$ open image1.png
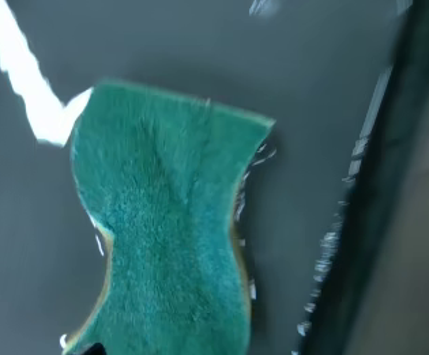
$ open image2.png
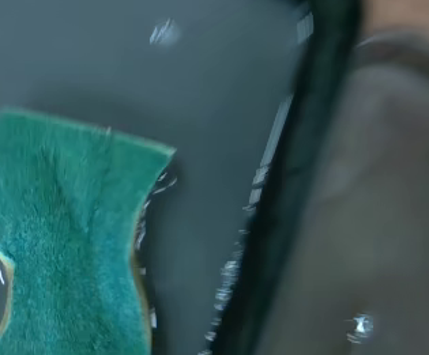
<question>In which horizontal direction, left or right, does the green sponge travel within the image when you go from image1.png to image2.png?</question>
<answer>Left</answer>
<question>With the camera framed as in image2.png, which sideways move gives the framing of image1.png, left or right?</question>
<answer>Left</answer>
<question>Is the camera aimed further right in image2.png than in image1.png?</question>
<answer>Yes</answer>
